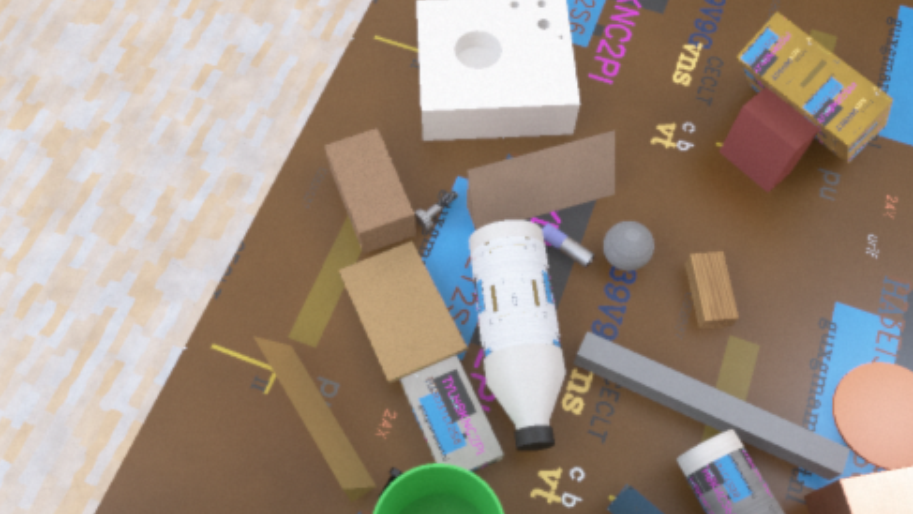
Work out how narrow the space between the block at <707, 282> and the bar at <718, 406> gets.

About 2 inches

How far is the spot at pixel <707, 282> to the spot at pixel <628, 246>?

About 3 inches

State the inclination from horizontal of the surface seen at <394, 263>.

About 9°

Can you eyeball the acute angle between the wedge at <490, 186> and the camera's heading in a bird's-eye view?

About 72°

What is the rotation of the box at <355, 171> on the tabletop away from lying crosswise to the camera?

About 68°

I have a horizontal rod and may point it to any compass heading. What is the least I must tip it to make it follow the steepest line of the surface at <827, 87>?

About 33°

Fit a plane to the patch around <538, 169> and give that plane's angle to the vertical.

About 24°

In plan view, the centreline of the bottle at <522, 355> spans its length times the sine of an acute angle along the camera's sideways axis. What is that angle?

About 6°

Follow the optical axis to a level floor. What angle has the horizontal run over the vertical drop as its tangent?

About 25°

